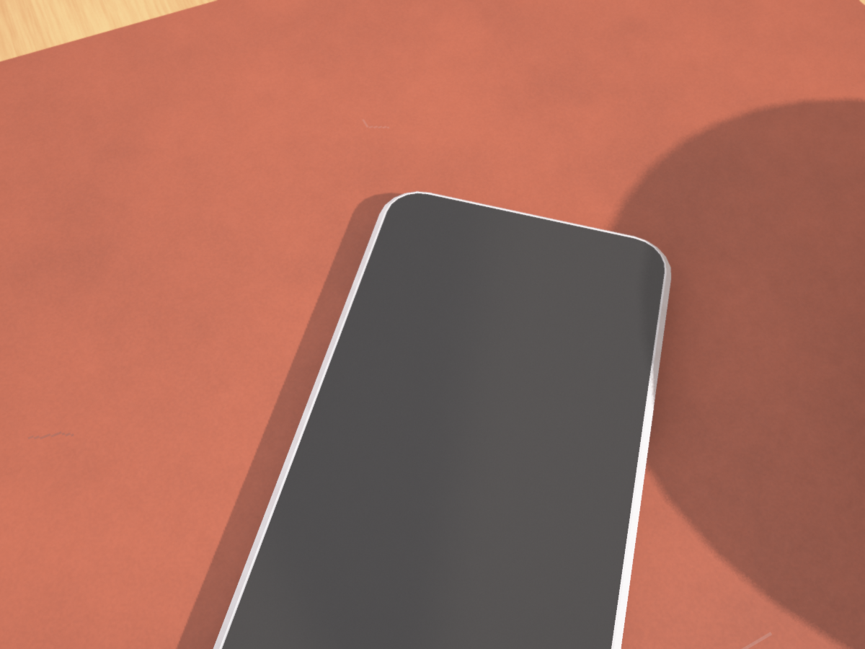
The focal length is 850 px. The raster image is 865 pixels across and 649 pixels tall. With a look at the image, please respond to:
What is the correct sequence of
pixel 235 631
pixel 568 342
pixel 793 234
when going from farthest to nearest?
pixel 793 234
pixel 568 342
pixel 235 631

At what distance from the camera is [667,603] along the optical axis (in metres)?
0.171

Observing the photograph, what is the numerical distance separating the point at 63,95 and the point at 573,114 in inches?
5.74

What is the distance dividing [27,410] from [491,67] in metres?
0.157

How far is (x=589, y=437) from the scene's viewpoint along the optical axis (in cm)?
18.1

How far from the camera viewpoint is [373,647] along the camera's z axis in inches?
6.18

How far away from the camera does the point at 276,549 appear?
0.166 meters

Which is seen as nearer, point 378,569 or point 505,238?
point 378,569

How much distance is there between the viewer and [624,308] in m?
0.199

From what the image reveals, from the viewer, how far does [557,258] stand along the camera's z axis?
0.676 ft

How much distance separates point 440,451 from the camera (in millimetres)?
178

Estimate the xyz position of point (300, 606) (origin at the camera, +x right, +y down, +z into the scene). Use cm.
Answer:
(-2.5, 5.3, 16.1)

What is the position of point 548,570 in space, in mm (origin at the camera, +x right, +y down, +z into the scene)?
(23, 48, 165)

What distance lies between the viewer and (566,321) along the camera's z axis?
0.196m

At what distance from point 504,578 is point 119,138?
0.158 m

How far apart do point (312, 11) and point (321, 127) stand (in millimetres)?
51

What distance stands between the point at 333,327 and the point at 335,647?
75 millimetres

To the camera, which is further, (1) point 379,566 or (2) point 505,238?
(2) point 505,238

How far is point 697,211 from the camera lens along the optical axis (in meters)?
0.226

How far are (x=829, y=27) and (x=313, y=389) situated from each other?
20.1 cm

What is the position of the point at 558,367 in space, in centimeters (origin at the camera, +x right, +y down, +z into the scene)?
(2.8, 1.0, 19.0)

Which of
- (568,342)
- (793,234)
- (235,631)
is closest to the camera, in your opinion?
(235,631)
